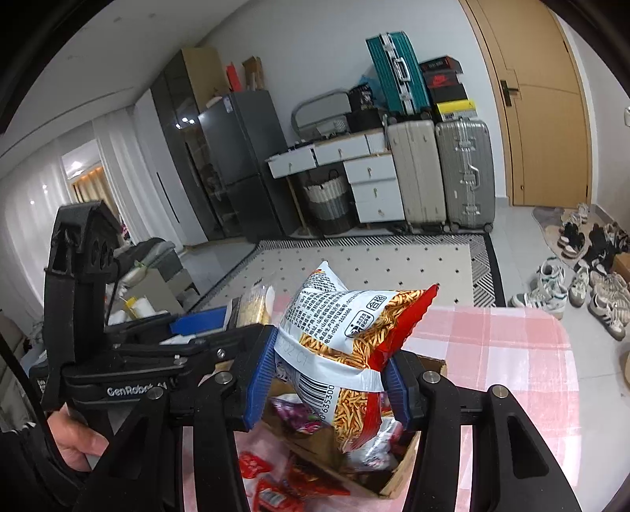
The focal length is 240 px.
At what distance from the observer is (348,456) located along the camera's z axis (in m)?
0.204

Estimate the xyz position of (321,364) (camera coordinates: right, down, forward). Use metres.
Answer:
(-0.002, 0.035, 0.090)

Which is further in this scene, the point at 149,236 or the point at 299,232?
the point at 149,236

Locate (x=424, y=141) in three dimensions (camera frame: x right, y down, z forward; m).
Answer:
(0.605, -0.809, 1.240)

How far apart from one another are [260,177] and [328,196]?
61.0cm

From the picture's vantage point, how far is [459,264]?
118.9cm

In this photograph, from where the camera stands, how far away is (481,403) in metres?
0.062

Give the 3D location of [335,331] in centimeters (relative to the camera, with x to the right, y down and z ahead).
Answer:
(0.4, 2.3, 9.5)

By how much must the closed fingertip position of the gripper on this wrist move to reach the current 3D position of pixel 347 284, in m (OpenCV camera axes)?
(0.115, 0.026, 1.213)

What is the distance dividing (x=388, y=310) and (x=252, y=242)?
96.19 inches

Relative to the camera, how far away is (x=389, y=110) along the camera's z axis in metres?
1.274

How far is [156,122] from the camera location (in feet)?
6.317

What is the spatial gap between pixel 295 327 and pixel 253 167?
201.8cm

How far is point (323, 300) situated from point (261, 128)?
216.0 cm

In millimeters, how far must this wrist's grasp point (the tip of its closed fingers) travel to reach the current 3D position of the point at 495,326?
362

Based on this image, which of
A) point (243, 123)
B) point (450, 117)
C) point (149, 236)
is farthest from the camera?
point (149, 236)

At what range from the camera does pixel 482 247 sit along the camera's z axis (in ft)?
4.084

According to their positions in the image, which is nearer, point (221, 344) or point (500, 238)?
point (221, 344)

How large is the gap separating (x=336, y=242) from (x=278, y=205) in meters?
0.634

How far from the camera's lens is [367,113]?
132.6 cm

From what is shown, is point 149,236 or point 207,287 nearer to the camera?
point 207,287

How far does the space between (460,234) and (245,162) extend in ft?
5.766

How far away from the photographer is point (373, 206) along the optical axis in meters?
1.683

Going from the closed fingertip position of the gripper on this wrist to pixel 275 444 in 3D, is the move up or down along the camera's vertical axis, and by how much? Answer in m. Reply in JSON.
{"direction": "down", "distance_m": 0.214}

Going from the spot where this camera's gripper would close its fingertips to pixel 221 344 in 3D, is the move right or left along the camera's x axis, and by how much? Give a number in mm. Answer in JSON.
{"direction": "left", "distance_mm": 42}

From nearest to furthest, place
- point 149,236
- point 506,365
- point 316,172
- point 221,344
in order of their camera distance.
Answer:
point 221,344
point 506,365
point 316,172
point 149,236

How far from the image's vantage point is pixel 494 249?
3.932 ft
